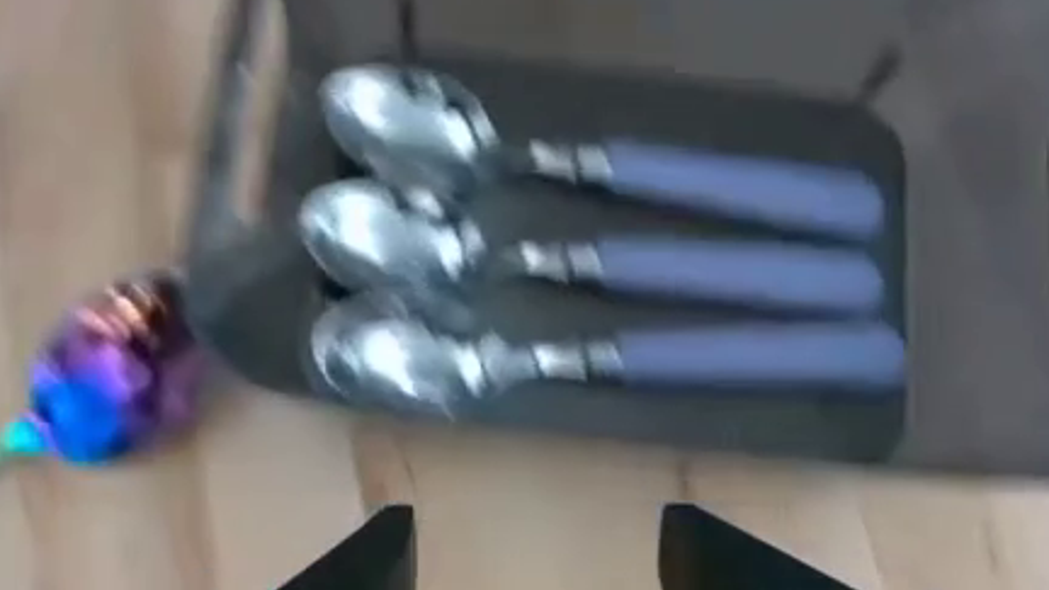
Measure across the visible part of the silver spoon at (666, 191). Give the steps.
Physical span ≈ 16.4 cm
Edge pixels: (326, 112), (867, 238)
Apparent span = √((867 - 326)² + (238 - 112)²) = 555 px
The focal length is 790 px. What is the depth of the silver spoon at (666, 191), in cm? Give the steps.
Depth = focal length × physical span / apparent span = 790 × 16.4 / 555 = 23.3 cm
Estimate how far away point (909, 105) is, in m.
0.253
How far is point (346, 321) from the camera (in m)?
0.210
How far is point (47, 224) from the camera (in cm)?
23.3
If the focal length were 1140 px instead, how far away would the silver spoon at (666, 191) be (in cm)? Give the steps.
Depth = focal length × physical span / apparent span = 1140 × 16.4 / 555 = 33.7 cm
